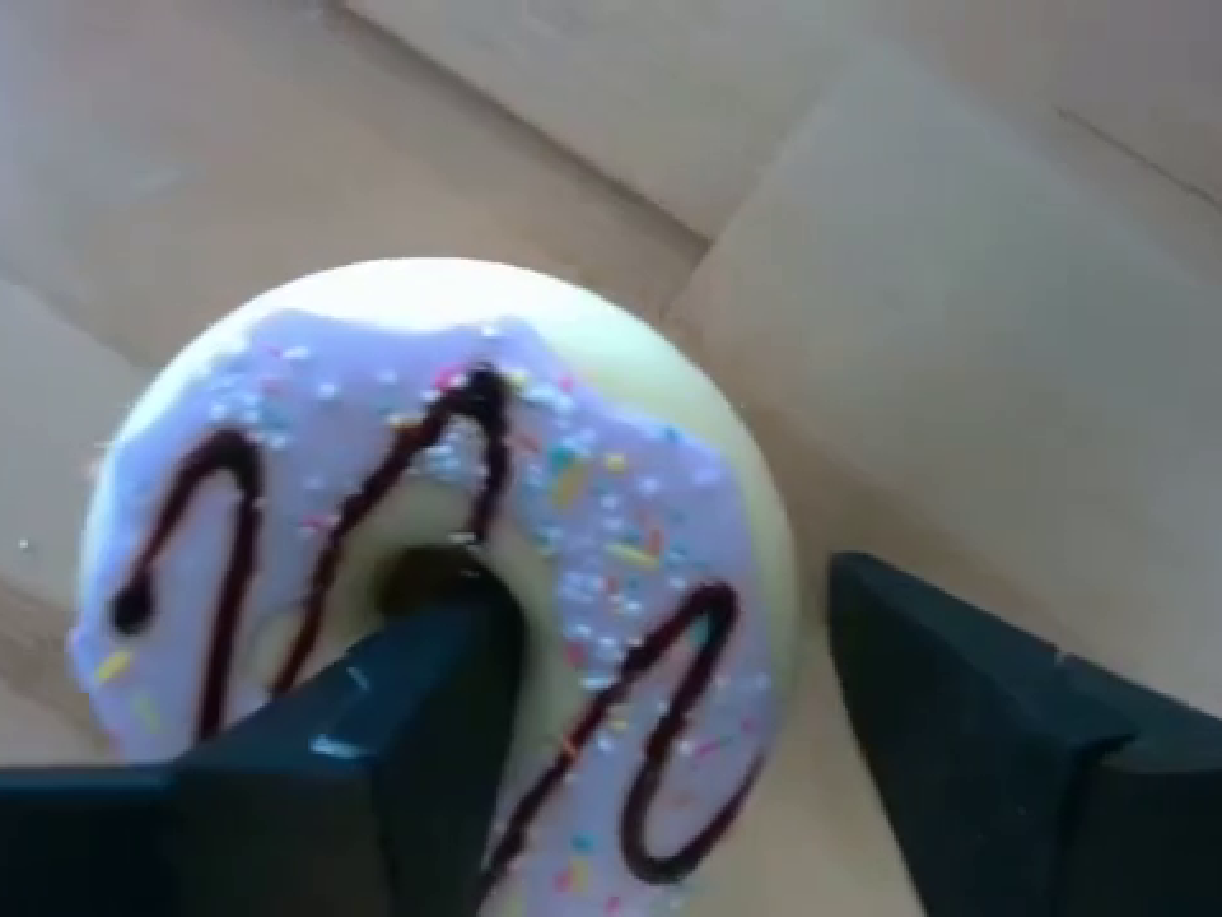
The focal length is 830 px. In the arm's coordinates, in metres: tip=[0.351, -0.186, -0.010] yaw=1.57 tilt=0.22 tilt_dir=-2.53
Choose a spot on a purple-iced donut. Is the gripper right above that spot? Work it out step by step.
Purple-iced donut: pixel (660, 531)
Where the gripper would land: (692, 599)
Offset right in the image ~ -0.003 m
Offset up in the image ~ 0.016 m
Image right, in the arm's axes = (cos(yaw), sin(yaw)) = (cos(1.57), sin(1.57)) = (0.001, 1.000)
Image up, in the arm's axes = (-sin(yaw), cos(yaw)) = (-1.000, 0.001)
Move = offset right * image right + offset up * image up = -0.003 * (0.001, 1.000) + 0.016 * (-1.000, 0.001) = (-0.016, -0.003) m
Target = tip + move = (0.351, -0.186) + (-0.016, -0.003) = (0.335, -0.189) m
Length of the move = sqrt((-0.016)**2 + (-0.003)**2) = 0.016 m
Lined up (within 0.02 m)? 0.016 < 0.02, so yes
